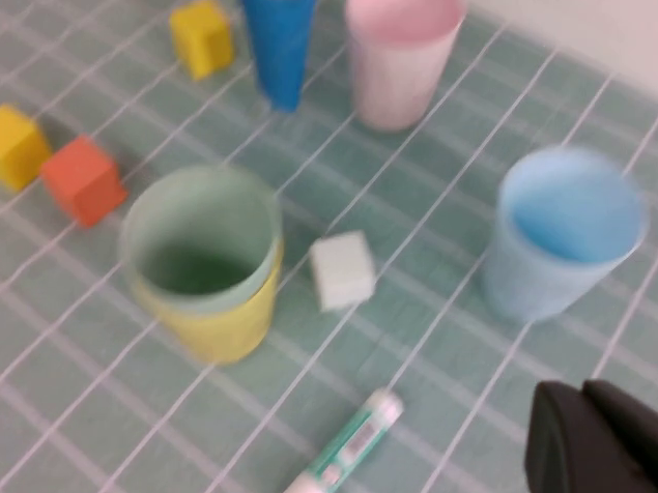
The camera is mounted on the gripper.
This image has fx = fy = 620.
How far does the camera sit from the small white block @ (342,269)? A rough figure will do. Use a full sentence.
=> From the lens, the small white block @ (342,269) is about 428 mm away.
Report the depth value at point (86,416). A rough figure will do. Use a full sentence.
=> The z-distance from the camera to point (86,416) is 405 mm.
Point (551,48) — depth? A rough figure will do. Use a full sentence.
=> The distance from the camera to point (551,48) is 566 mm.
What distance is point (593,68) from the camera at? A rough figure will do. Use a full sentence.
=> The distance between the lens and point (593,68) is 554 mm.
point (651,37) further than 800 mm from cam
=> No.
